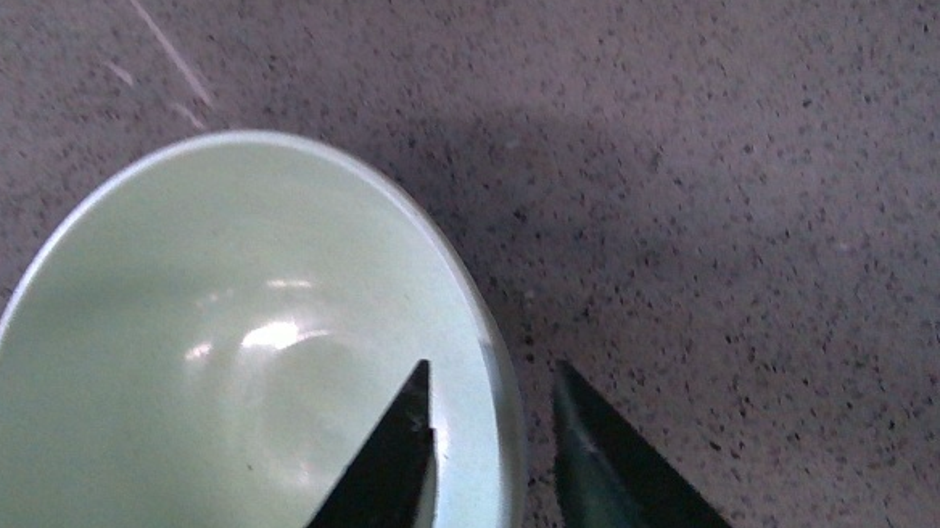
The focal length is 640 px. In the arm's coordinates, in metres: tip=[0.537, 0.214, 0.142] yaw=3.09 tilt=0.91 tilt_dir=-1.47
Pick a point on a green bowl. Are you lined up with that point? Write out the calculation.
Green bowl: pixel (216, 329)
Spot straight below the gripper: (507, 425)
Error right in the picture ≈ -0.086 m
Error up in the picture ≈ 0.027 m
Picture right, in the arm's axes = (cos(yaw), sin(yaw)) = (cos(3.09), sin(3.09)) = (-0.999, 0.052)
Picture up, in the arm's axes = (-sin(yaw), cos(yaw)) = (-0.052, -0.999)
Move = error right · picture right + error up · picture up = -0.086 · (-0.999, 0.052) + 0.027 · (-0.052, -0.999) = (0.085, -0.031) m
Target = tip + move = (0.537, 0.214) + (0.085, -0.031) = (0.622, 0.183) m
Distance to move = √(0.085² + (-0.031)²) = 0.090 m
Lined up (within 0.02 m)? 0.090 ≥ 0.02, so no
